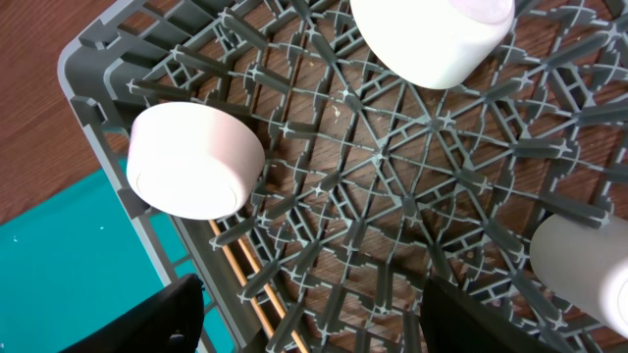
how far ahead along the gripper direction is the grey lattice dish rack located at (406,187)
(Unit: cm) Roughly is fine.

For the fingertips to be even with the grey lattice dish rack located at (406,187), the arm must advance 21 centimetres.

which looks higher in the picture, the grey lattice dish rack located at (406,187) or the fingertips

In the picture, the grey lattice dish rack located at (406,187) appears higher than the fingertips.

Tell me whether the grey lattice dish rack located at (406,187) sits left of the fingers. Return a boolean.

False

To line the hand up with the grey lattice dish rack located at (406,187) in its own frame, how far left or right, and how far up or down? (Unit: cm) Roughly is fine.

The sideways and vertical offset from the gripper's axis to the grey lattice dish rack located at (406,187) is 9 centimetres right and 7 centimetres down.

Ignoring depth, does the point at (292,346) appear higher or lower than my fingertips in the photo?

The point at (292,346) is lower in the photo.

